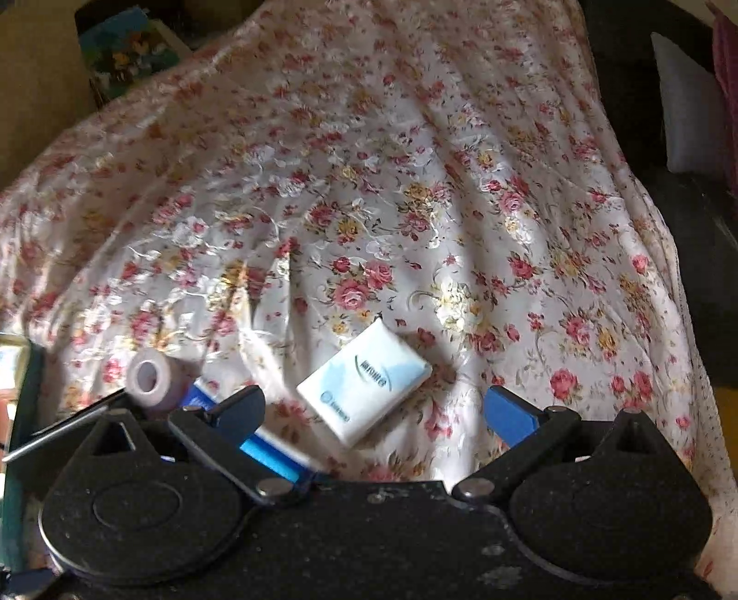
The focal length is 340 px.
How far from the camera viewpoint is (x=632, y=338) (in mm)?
253

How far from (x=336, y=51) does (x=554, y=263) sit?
20.98 inches

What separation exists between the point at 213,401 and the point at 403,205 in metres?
0.252

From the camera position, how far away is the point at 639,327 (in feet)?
0.859

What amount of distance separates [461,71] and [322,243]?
1.269 feet

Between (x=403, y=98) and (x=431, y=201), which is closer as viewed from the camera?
(x=431, y=201)

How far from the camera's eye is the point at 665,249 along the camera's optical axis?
372 mm

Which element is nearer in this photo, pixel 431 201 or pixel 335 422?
pixel 335 422

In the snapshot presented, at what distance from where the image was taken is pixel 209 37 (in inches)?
27.37

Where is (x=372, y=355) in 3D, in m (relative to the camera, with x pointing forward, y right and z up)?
(0.221, -0.004, -0.034)

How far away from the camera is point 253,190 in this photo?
347mm

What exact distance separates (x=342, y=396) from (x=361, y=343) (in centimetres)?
3.8

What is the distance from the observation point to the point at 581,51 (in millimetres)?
471

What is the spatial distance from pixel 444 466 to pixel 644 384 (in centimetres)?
19.1

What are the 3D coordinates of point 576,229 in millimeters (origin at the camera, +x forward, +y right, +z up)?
(332, 220, 83)

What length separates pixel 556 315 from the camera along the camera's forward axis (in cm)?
26.3

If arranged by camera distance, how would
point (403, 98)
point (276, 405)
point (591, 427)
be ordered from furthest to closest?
point (403, 98), point (276, 405), point (591, 427)

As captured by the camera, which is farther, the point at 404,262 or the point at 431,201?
the point at 431,201

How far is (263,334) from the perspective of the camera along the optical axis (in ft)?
0.818

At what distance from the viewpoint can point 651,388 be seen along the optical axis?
225 millimetres

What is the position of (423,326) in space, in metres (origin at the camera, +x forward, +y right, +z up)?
(0.265, 0.035, -0.017)

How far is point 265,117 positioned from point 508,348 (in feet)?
1.478

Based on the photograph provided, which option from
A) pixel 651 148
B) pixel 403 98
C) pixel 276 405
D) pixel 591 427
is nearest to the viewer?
pixel 591 427
